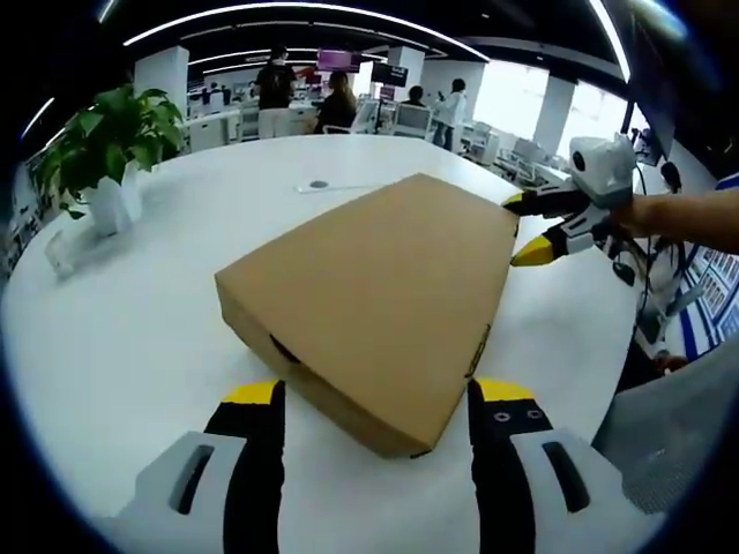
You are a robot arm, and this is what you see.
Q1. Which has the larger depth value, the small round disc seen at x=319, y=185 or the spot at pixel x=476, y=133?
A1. the spot at pixel x=476, y=133

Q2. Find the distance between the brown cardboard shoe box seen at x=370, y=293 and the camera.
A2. 5.3 inches

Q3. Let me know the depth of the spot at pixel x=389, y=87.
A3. 119.6 inches

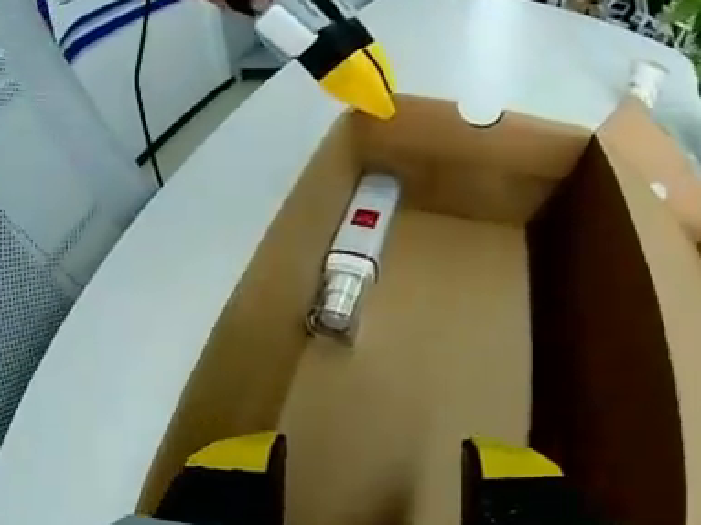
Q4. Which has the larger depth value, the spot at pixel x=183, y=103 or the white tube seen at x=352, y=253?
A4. the spot at pixel x=183, y=103

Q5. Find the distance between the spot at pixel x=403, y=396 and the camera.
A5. 7.4 inches

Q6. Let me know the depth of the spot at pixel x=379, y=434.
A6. 6.8 inches

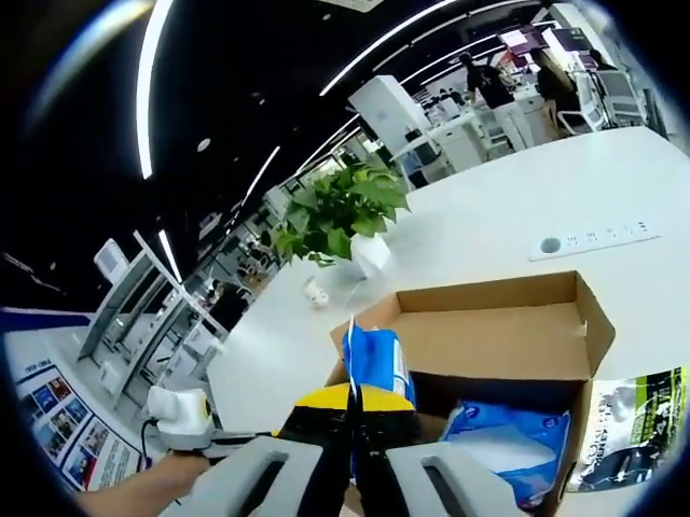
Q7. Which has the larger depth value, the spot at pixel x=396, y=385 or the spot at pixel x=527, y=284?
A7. the spot at pixel x=527, y=284

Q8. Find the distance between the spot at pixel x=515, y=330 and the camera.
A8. 8.3 inches

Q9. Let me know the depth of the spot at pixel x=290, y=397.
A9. 17.5 inches

